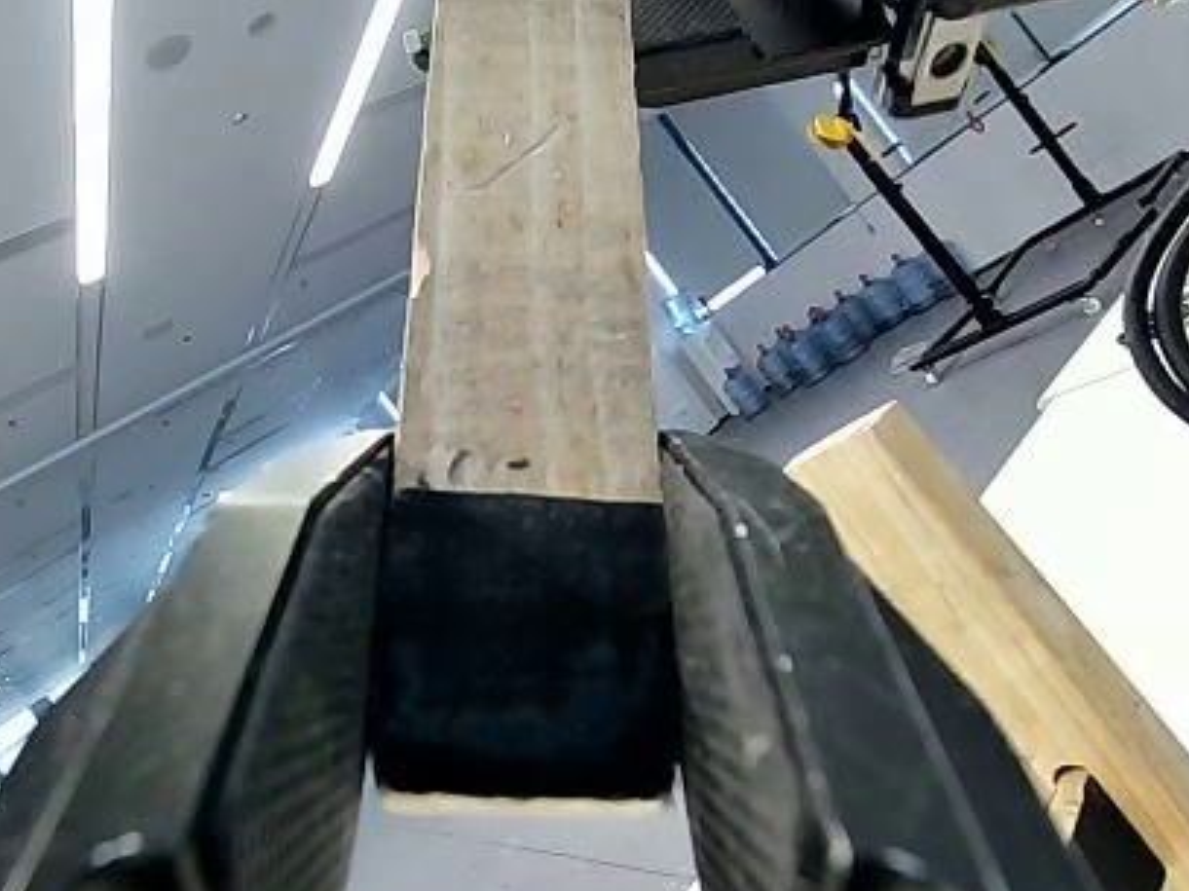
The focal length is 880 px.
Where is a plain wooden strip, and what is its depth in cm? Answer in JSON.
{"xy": [530, 331], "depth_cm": 10.0}
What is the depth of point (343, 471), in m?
0.08
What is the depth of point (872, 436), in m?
0.22
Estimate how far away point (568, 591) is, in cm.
8.3
